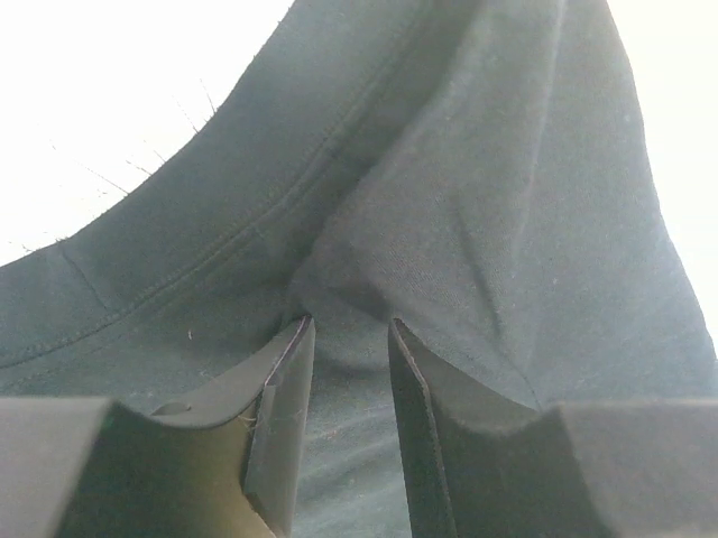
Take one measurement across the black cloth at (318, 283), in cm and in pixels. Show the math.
True size ≈ 20.8 cm
Edge pixels: (84, 394), (642, 132)
Size in pixels = √((642 - 84)² + (394 - 132)²) = 616 px
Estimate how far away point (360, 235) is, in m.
0.137
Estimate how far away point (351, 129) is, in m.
0.121
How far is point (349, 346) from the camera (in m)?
0.161
